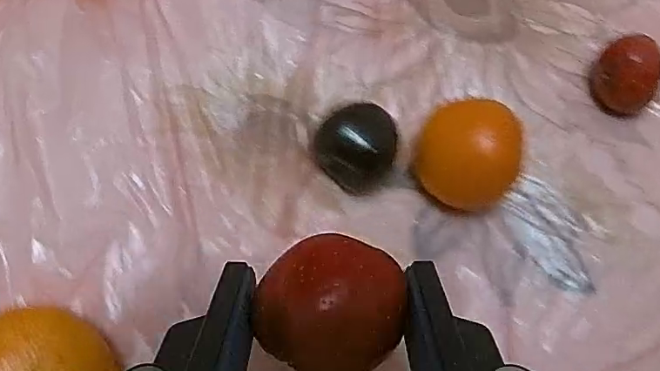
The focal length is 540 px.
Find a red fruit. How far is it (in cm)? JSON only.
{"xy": [330, 306], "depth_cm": 10.1}
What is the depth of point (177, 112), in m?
0.177
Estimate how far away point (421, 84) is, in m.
0.196
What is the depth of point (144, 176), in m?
0.165
